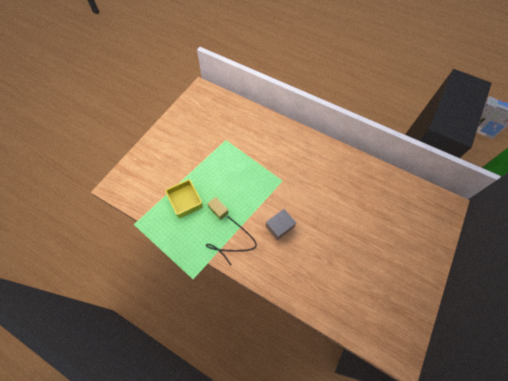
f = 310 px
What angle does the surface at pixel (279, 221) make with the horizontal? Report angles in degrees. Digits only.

0

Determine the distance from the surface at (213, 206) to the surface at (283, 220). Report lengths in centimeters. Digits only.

22.9

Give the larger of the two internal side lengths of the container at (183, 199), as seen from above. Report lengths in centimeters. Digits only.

9.4

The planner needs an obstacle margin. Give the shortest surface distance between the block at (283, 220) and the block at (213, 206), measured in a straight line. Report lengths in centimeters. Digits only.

12.9

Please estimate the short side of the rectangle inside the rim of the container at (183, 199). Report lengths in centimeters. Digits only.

8.2

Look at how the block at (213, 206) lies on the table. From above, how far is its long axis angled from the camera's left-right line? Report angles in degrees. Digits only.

47

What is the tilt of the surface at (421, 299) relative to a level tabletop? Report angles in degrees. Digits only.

0

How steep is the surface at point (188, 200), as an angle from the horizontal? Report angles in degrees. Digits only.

0

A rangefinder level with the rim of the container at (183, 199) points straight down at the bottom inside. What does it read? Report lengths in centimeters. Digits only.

2.9

